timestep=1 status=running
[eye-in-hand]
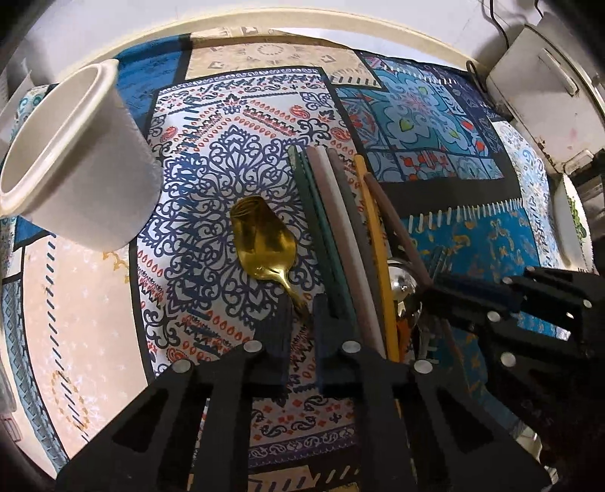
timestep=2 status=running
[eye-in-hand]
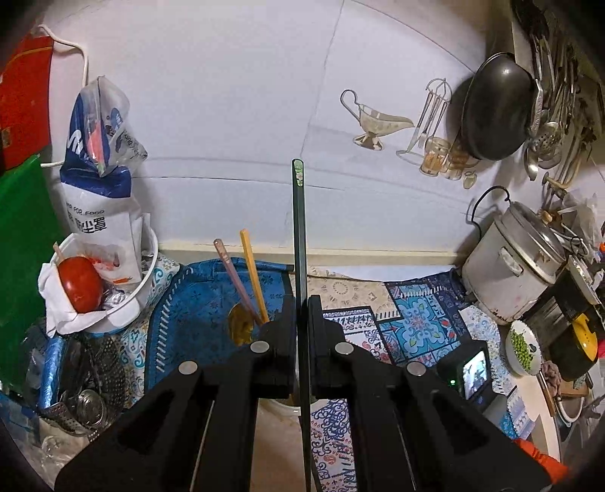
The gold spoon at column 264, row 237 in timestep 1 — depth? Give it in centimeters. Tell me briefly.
About 12.6 centimetres.
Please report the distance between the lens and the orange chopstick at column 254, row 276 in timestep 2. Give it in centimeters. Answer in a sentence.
Its depth is about 20.6 centimetres.
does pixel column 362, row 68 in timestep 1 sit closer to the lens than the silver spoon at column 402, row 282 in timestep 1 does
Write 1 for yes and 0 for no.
0
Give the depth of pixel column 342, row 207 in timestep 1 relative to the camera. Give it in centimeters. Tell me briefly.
About 14.8 centimetres from the camera.
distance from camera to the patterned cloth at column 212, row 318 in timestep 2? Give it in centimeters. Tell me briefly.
Around 33.2 centimetres.
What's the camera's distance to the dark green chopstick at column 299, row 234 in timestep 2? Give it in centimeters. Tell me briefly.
13.3 centimetres, roughly.
